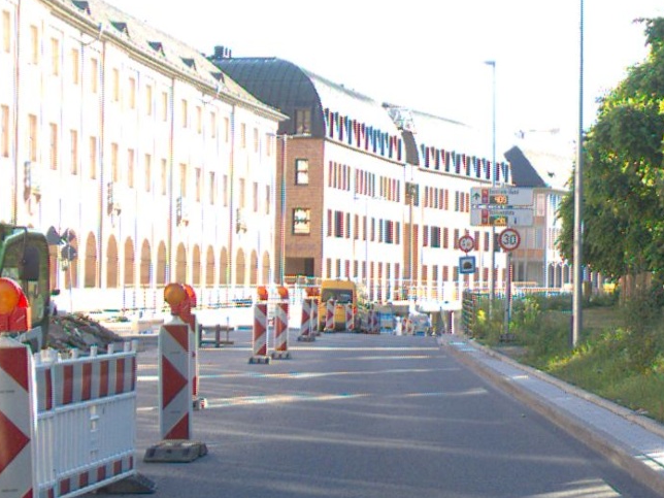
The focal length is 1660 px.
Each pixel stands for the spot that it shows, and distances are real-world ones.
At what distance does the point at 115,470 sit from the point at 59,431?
155 centimetres

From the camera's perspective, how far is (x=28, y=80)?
2805 inches

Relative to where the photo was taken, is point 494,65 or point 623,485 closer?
point 623,485

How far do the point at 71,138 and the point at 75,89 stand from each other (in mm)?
2256

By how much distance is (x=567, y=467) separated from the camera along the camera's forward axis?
14081 mm

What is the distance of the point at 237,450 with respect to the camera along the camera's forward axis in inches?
633

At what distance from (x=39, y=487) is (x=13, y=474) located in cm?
15

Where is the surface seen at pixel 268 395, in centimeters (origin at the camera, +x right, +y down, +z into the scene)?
(-91, 202, 2423)

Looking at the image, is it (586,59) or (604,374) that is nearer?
(604,374)

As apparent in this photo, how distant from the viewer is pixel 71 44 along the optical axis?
3103 inches

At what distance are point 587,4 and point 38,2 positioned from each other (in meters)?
46.1

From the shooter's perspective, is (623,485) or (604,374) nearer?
(623,485)

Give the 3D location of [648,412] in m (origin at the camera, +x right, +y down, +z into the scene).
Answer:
(3.25, 1.61, 16.93)

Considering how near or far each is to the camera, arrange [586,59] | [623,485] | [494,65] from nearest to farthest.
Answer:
[623,485] < [586,59] < [494,65]

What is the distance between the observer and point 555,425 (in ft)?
60.3

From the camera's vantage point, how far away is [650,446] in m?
14.2

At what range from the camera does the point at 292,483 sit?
1332 cm

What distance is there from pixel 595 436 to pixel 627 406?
182 centimetres

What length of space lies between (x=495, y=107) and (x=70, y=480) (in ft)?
150

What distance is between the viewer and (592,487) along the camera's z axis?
41.6ft

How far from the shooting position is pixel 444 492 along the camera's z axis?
1252cm

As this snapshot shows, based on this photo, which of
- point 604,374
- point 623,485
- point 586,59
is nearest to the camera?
point 623,485

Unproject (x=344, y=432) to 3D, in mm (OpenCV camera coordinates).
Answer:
(147, 1884, 18019)
